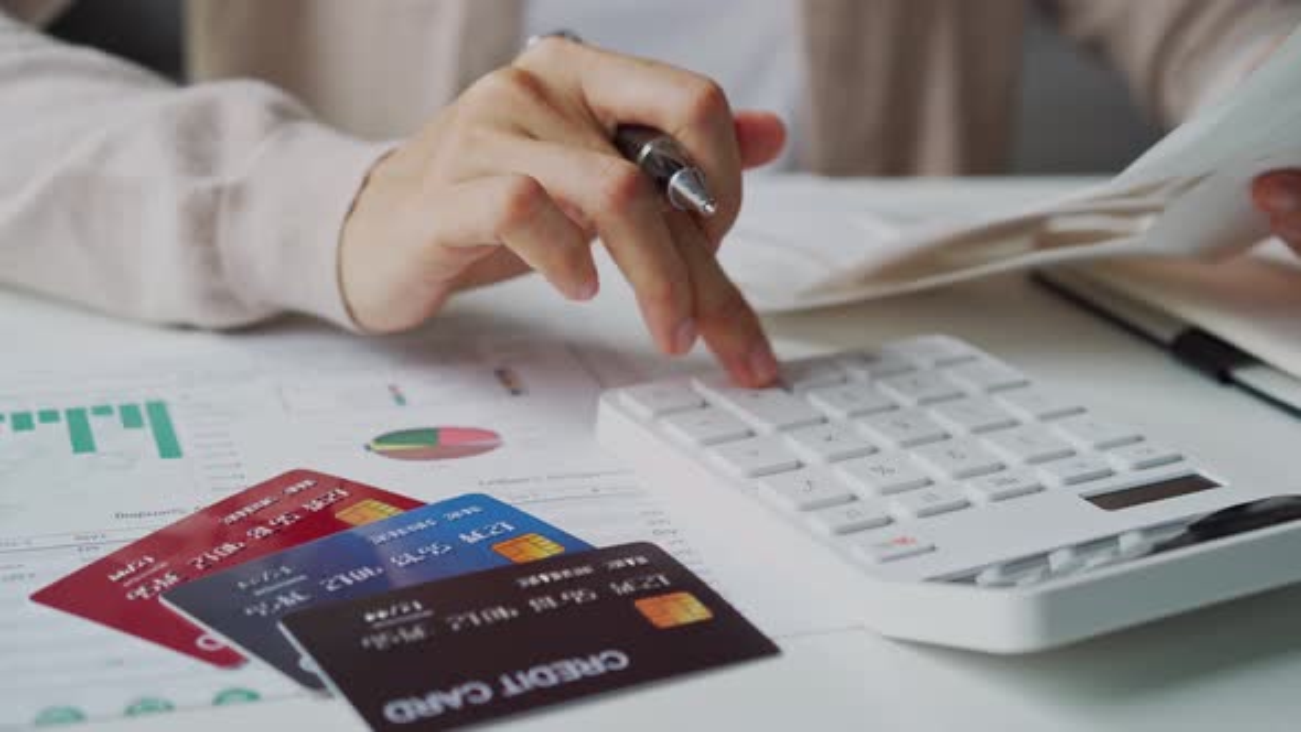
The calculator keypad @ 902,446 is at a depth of 57.6 cm.
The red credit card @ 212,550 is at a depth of 53.6 cm.
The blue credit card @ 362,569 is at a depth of 52.8 cm.
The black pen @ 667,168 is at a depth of 62.3 cm.
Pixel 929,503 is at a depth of 54.0 cm.
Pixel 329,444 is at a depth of 59.8 cm.
